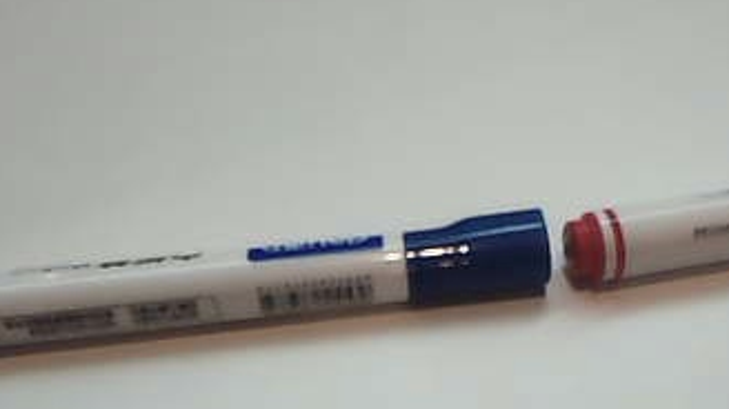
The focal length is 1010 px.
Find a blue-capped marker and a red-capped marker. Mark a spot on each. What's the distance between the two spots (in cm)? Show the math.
Blue-capped marker: at (478, 258), depth ≈ 21.1 cm
Red-capped marker: at (621, 243), depth ≈ 21.1 cm
Gap across the image ≈ 3.0 cm
Depth gap = 21.1 − 21.1 = 0.0 cm
Distance = √(gap across the image² + depth gap²) = √(3.0² + 0.0²) = 3.0 cm
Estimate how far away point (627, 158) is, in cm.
24.5
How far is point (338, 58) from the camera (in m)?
0.275
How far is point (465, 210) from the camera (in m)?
0.236
